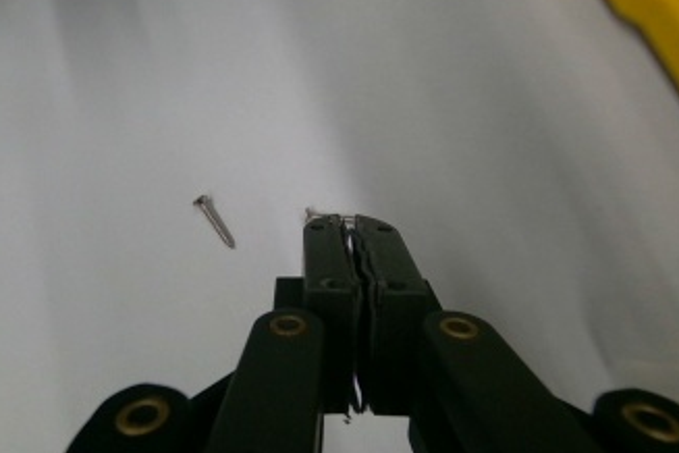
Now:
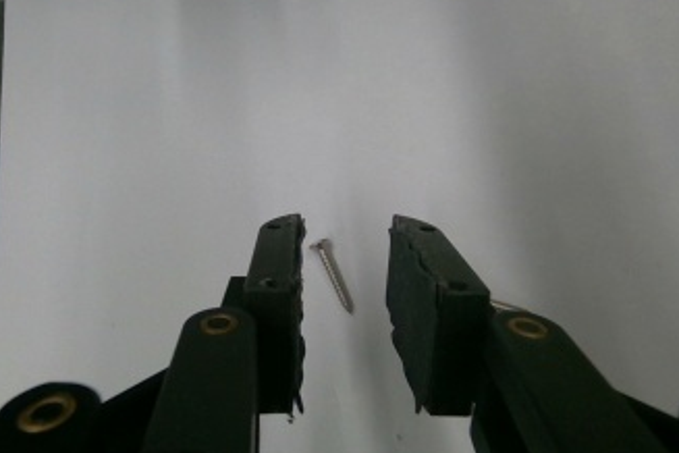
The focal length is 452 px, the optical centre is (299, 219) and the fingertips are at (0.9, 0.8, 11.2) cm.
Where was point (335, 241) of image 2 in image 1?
[215, 196]
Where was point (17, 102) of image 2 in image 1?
out of view
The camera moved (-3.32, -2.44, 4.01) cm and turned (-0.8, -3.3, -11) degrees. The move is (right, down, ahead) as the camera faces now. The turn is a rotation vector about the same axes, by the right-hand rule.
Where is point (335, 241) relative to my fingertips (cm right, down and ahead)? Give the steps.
Same point in image 1: (215, 196)
Lens distortion: small
Corrected for the turn = (215, 196) rotated by (0.8, 3.3, 11) degrees = (248, 177)
Disparity in x = 248 − 335 = -87 px
Pixels from centre = 248 − 299 = -51 px
Depth = (focal length × move right − pixels from centre × move ahead) / disparity = (452 × (-3.32) − (-51) × 4.01) / (-87) = (-1500.64 − (-204.51)) / (-87) = -1296.13 / (-87) = 14.9 cm
Right of the camera = (x − centre x) × depth / focal length = (335 − 299) × 14.9 / 452 = 1.2 cm
Down from the camera = (y − centre y) × depth / focal length = (241 − 219) × 14.9 / 452 = 0.7 cm
Offset = (right, down, depth) − fingertips = (1.2, 0.7, 14.9) − (0.9, 0.8, 11.2) = (0.3, -0.1, 3.7) cm
Is that point where the fingertips would close? no
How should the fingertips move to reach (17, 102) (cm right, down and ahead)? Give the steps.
Same point in image 1: out of view, so can't triangulate
Depth by eye ≈ 17.8 cm
Right of the camera = (x − centre x) × depth / focal length = (17 − 299) × 17.8 / 452 = -11.1 cm
Down from the camera = (y − centre y) × depth / focal length = (102 − 219) × 17.8 / 452 = -4.6 cm
Offset = (right, down, depth) − fingertips = (-11.1, -4.6, 17.8) − (0.9, 0.8, 11.2) = (-12.0, -5.4, 6.6) cm
Is that point where the fingertips would close? no
